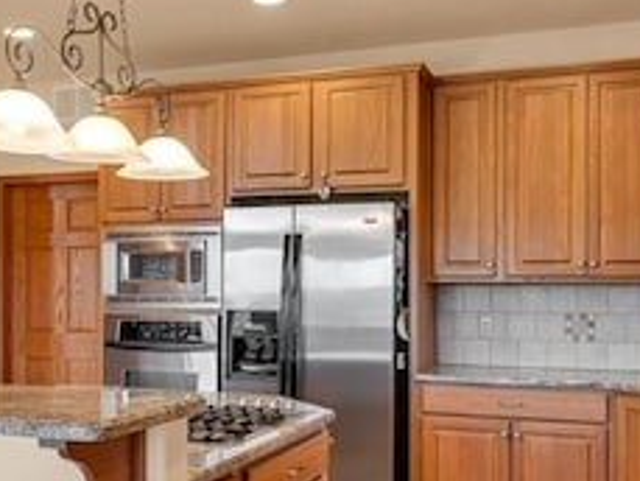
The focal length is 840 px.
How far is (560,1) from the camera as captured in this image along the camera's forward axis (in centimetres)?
420

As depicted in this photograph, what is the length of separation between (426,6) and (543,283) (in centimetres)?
156

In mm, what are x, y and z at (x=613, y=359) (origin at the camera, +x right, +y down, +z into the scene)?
(1544, 640, 4514)

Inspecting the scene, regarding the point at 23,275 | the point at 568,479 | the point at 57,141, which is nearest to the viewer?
the point at 57,141

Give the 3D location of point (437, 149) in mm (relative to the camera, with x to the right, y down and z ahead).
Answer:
(615, -474, 4568)

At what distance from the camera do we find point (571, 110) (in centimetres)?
434

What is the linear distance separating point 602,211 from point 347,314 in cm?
136

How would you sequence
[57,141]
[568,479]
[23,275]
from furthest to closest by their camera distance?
1. [23,275]
2. [568,479]
3. [57,141]

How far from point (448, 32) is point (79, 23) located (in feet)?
6.55

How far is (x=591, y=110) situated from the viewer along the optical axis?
4.31 meters

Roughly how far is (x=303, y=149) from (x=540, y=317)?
1.58 m

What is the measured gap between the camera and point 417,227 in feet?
14.0

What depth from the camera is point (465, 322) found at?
15.6 feet

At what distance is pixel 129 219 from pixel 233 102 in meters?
0.88

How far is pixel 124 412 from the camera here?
155 centimetres

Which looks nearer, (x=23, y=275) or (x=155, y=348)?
(x=155, y=348)

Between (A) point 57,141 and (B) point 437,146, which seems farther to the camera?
(B) point 437,146

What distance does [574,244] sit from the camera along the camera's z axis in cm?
430

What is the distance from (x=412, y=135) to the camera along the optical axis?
4.29 metres

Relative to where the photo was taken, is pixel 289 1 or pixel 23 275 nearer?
pixel 289 1

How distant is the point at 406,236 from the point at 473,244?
1.46 ft

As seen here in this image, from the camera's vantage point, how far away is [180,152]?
2695 mm

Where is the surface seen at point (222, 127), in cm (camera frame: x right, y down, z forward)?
(-55, -61, 464)
